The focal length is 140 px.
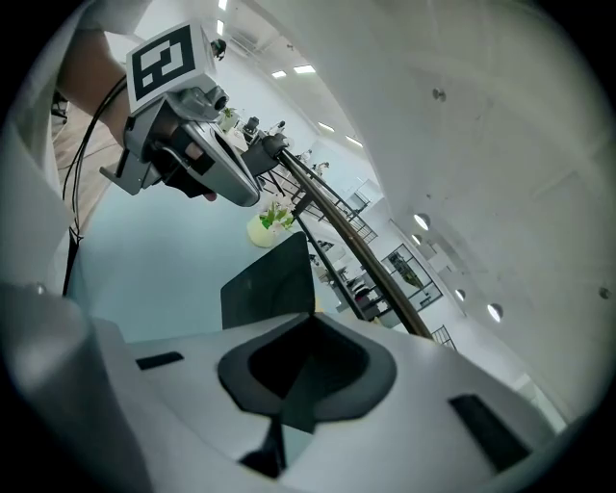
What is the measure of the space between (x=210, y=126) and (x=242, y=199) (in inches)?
3.74

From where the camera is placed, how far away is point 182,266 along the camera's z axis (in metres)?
0.269

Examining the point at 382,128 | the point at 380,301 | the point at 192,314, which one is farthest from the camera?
the point at 380,301

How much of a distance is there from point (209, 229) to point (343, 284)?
2.134 feet

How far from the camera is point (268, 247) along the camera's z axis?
55.9cm

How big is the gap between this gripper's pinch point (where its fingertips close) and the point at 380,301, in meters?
7.851

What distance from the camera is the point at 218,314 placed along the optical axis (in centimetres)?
26.8

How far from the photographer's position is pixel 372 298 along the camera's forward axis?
6.730 meters

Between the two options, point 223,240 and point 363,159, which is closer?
point 223,240

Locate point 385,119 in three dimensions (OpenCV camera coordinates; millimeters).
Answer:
(1296, -2171, 1931)

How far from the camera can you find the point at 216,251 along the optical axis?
369mm

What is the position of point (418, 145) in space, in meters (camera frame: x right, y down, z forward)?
(2.231, -2.036, 2.292)

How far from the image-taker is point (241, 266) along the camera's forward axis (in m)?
0.405

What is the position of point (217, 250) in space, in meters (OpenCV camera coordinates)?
(-0.275, 0.024, 0.373)

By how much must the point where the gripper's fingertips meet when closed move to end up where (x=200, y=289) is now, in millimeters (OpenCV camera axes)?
(-247, 54, 166)

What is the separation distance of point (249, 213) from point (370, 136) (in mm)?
2948

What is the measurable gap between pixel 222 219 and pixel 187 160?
43.6 cm

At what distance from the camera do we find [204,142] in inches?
3.56

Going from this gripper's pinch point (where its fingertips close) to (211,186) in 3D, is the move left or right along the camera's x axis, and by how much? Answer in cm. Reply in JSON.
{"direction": "left", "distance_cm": 8.8}

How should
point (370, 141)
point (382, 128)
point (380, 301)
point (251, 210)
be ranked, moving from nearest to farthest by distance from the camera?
1. point (251, 210)
2. point (382, 128)
3. point (370, 141)
4. point (380, 301)

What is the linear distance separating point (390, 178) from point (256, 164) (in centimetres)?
380.8

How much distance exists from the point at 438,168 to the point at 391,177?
127.7 cm

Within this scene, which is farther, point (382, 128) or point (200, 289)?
point (382, 128)

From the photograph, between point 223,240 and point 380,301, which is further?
point 380,301

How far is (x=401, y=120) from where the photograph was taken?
1.882m

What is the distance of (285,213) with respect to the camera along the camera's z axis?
53.4 cm

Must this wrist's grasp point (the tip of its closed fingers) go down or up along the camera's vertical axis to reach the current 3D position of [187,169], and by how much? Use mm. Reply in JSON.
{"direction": "up", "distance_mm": 117}
